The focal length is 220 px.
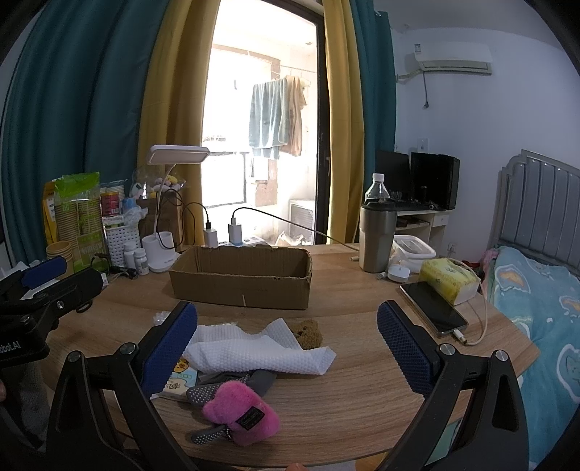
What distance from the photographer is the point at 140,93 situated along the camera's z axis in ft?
1.843

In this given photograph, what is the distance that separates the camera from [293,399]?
205 millimetres

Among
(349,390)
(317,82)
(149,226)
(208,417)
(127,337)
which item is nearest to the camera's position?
(208,417)

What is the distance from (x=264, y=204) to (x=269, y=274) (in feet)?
5.428

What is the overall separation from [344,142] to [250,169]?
1139 mm

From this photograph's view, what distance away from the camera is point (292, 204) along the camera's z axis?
2.025m

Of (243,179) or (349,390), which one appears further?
(243,179)

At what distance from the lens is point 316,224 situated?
1.496 m

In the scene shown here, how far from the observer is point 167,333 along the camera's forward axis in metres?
0.077

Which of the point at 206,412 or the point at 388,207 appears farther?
the point at 388,207

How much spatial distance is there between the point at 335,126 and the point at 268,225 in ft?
4.649

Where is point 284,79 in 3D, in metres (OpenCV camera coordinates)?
(-0.017, -1.339, 1.554)

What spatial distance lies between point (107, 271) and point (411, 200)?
194.5cm

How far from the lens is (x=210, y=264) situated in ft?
1.598

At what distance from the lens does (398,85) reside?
1749 mm

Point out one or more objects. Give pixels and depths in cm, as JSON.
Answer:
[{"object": "cardboard box", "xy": [241, 277], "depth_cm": 35.0}]

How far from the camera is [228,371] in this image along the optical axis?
213mm

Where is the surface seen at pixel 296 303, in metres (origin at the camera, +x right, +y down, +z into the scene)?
(0.017, 0.114, 0.370)
